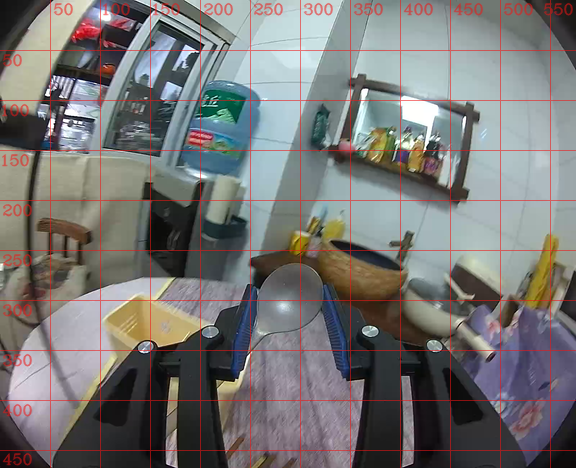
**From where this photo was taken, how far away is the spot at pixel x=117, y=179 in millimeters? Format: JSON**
{"estimate_mm": 693}

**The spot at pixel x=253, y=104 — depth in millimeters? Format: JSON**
{"estimate_mm": 794}

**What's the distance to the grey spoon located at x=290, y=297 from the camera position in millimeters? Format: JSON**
{"estimate_mm": 119}

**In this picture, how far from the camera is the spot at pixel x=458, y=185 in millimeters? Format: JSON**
{"estimate_mm": 820}

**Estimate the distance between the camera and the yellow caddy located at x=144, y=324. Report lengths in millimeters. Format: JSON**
{"estimate_mm": 206}

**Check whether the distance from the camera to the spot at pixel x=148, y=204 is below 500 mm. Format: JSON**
{"estimate": false}

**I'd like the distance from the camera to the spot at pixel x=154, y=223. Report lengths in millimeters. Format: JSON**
{"estimate_mm": 867}

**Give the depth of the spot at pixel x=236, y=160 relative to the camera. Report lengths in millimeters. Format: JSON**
{"estimate_mm": 877}

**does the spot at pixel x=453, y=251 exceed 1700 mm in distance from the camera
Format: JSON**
{"estimate": false}

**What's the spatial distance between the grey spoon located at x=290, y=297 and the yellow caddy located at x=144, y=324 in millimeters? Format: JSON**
{"estimate_mm": 206}

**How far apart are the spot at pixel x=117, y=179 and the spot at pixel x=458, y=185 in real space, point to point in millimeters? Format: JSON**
{"estimate_mm": 1533}

